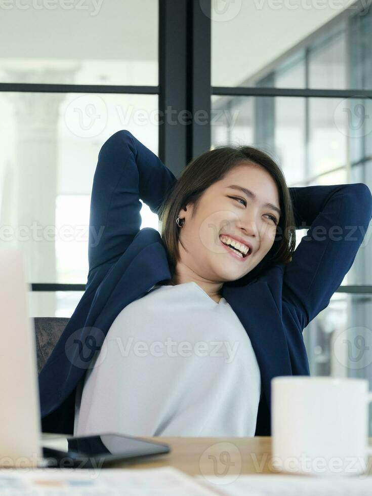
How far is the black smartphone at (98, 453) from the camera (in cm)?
74.7
